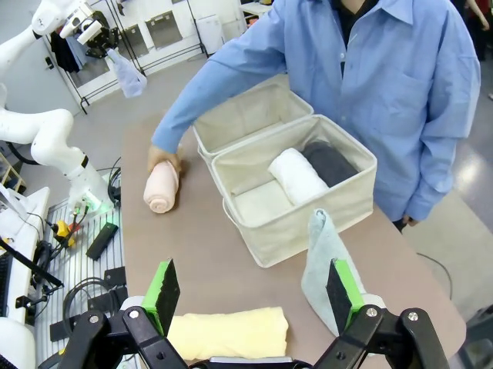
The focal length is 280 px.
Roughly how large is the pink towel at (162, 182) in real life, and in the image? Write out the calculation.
True size ≈ 14.2 cm
Edge pixels: (155, 212), (168, 161)
Size in pixels = √((168 − 155)² + (212 − 161)²) = 53 px
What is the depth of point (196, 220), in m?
0.675
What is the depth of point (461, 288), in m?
1.128
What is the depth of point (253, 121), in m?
0.817
